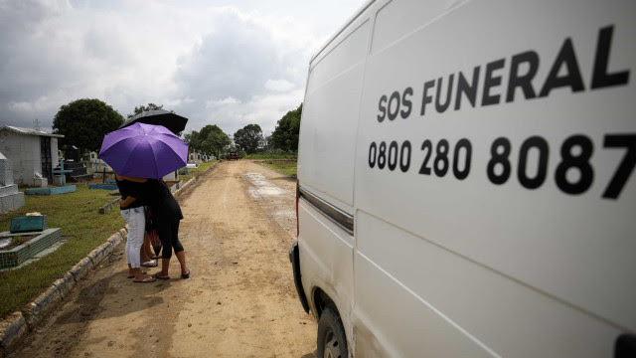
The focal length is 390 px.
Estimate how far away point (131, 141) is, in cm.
415.1
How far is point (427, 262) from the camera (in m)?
1.892
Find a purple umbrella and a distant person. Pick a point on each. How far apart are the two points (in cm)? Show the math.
Purple umbrella: pixel (144, 151), depth ≈ 412.5 cm
Distant person: pixel (133, 227), depth ≈ 450.8 cm
Offset across the image ≈ 89.6 cm
Depth offset = 450.8 − 412.5 = 38.3 cm
Straight-line distance = √(offset across the image² + depth offset²) = √(89.6² + 38.3²) = 97.4 cm
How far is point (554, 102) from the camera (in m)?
1.540
